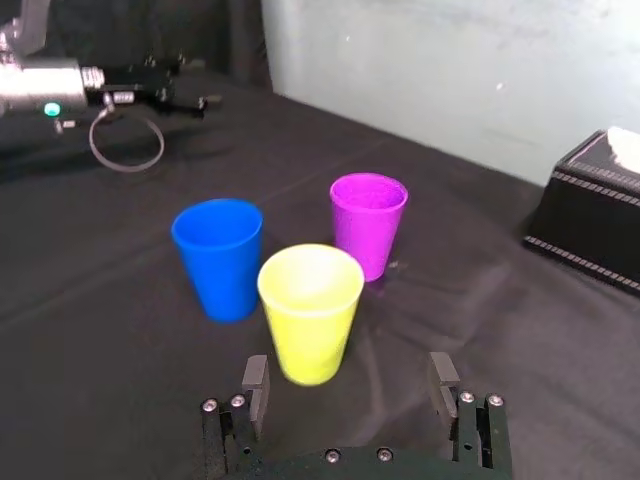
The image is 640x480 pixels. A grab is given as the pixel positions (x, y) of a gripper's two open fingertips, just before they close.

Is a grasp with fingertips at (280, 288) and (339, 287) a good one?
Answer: No

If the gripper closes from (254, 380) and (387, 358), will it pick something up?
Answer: No

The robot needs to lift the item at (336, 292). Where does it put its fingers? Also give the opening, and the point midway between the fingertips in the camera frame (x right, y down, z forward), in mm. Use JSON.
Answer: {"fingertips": [[243, 308], [376, 309]], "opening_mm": 85, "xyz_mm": [-9, 40, 252]}

